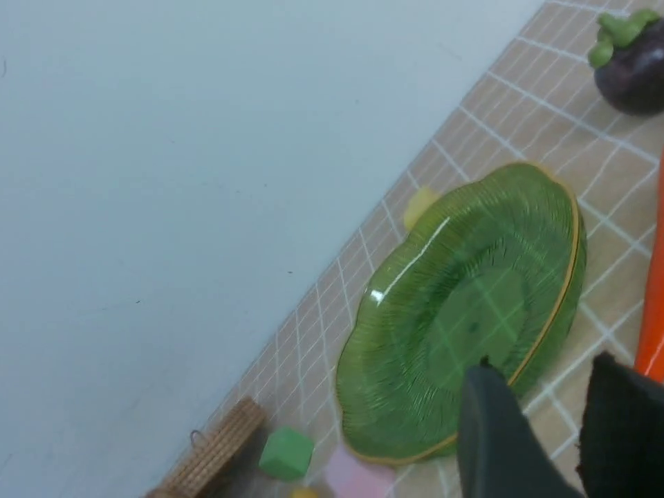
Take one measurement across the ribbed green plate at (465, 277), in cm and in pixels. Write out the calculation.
True size ≈ 23.4 cm
Edge pixels: (354, 453), (566, 188)
Size in pixels = √((566 - 354)² + (453 - 188)²) = 339 px
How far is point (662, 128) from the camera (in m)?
0.41
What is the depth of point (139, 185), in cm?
78.2
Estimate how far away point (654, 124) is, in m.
0.42
